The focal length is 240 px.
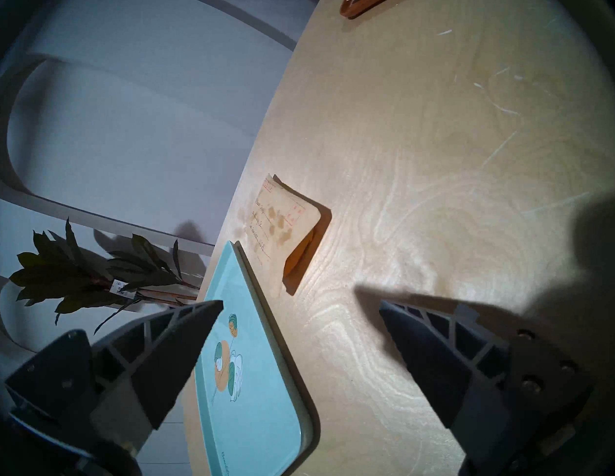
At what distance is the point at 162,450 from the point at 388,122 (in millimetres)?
2629

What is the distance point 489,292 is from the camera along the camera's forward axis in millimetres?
101

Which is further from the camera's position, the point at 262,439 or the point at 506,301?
the point at 262,439

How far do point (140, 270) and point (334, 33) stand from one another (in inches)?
53.52

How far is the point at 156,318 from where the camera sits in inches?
3.09

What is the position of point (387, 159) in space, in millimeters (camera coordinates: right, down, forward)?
(61, -59, 176)

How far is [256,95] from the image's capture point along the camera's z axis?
4.155ft

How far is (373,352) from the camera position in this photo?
0.472 feet

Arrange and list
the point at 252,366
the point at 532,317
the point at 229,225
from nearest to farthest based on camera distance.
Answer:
the point at 532,317, the point at 252,366, the point at 229,225

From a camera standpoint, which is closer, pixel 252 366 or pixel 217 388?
pixel 252 366

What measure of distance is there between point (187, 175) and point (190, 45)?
0.713 m

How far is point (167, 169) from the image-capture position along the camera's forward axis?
52.52 inches

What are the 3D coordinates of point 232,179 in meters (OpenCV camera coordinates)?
(-0.485, -0.383, 1.521)

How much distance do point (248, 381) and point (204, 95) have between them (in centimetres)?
137.1

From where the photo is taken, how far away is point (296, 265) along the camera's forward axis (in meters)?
0.242

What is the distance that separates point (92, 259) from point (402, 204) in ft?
5.286

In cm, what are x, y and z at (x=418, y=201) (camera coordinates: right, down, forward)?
(7.0, -2.3, 14.6)

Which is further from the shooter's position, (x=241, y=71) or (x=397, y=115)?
(x=241, y=71)

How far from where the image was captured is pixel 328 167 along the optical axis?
0.240 metres

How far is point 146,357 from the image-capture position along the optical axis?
0.062 meters

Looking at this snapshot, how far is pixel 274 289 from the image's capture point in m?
0.265

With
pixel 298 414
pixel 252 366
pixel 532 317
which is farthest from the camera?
pixel 252 366

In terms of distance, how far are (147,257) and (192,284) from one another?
35.4cm
